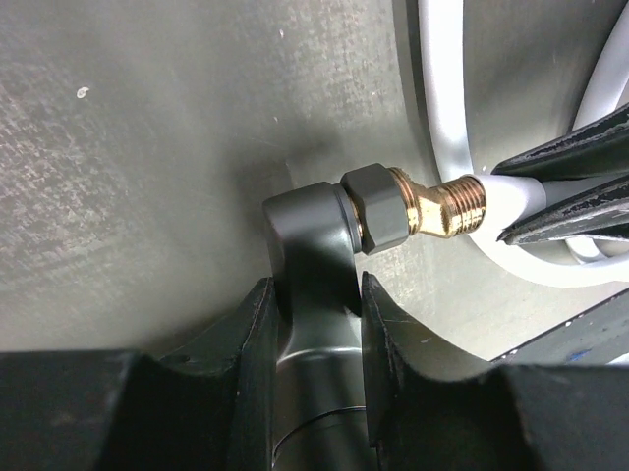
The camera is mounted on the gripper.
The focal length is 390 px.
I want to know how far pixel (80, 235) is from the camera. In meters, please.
0.137 m.
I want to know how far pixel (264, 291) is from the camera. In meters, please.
0.125 m.
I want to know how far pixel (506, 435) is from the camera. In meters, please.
0.039 m.
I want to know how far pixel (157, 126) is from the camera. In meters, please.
0.126 m.
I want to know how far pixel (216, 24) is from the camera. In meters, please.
0.116 m.
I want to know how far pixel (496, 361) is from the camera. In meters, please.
0.314 m.
